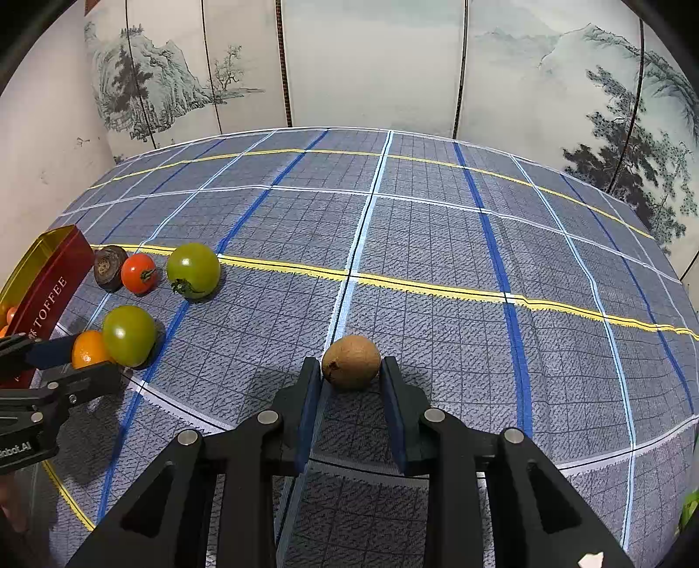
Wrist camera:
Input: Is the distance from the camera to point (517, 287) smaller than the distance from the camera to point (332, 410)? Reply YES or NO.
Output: NO
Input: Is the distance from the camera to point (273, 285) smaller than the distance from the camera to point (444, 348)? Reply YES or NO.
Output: NO
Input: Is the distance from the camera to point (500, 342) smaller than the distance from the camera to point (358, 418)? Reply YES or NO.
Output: NO
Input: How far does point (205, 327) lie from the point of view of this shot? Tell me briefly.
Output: Point (205, 327) sits about 146 mm away.
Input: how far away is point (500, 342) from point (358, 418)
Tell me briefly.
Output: Around 89 mm.
